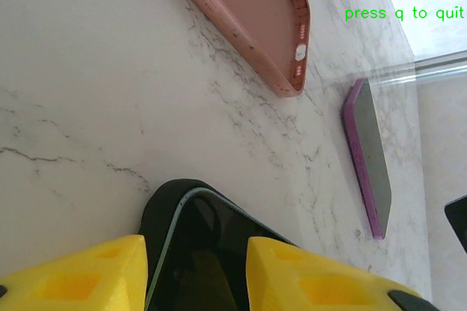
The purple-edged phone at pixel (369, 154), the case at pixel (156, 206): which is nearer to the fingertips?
case
